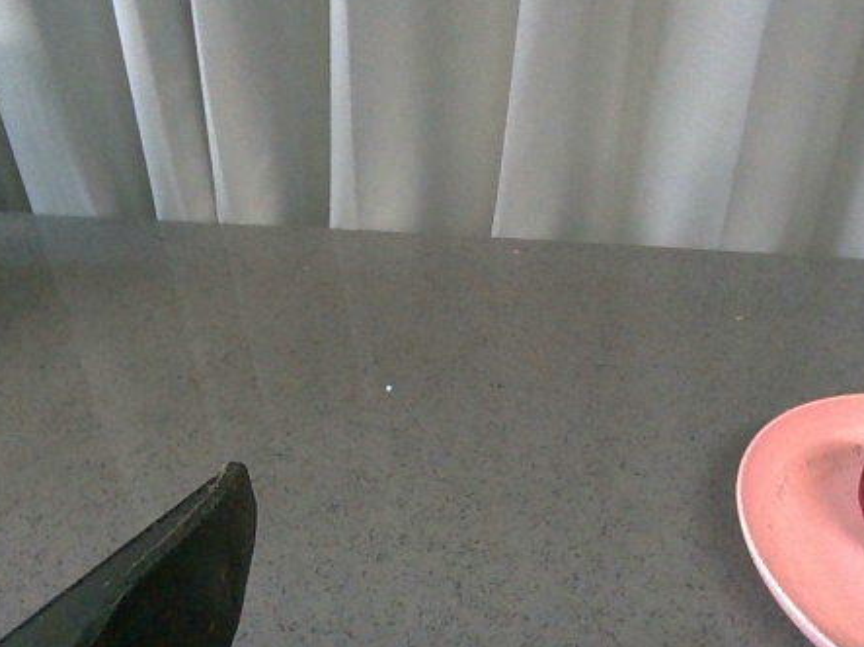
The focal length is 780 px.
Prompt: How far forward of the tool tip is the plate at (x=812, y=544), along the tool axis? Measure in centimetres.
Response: Approx. 21.6 centimeters.

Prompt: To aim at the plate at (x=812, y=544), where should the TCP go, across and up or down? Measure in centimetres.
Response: That's 16.0 centimeters right and 22.7 centimeters down.

